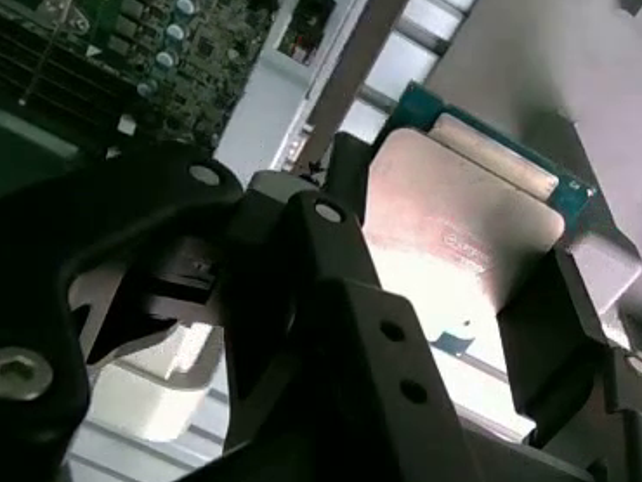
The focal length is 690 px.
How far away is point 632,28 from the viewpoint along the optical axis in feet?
1.05

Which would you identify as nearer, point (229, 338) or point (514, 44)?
point (229, 338)

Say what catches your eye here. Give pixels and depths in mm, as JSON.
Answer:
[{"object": "cpu", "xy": [462, 229], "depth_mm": 144}]

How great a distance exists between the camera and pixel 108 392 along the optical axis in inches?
10.18

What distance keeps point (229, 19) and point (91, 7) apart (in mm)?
68

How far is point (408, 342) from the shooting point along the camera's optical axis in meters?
0.09

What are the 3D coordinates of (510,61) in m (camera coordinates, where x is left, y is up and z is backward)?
(-0.094, 0.089, -0.337)

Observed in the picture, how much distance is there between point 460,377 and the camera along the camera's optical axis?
438mm

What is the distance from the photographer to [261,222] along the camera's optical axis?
11.5 centimetres

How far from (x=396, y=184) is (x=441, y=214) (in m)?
0.01

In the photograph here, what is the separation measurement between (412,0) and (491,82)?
56mm

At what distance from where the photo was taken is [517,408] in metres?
0.14

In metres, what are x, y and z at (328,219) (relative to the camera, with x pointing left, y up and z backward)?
(-0.001, 0.004, -0.115)

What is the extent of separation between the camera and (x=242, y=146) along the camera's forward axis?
20.3cm

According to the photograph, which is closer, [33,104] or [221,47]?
[221,47]

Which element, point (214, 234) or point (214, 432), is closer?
point (214, 234)

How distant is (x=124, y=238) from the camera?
0.305 feet

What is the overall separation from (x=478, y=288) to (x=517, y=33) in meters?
0.22
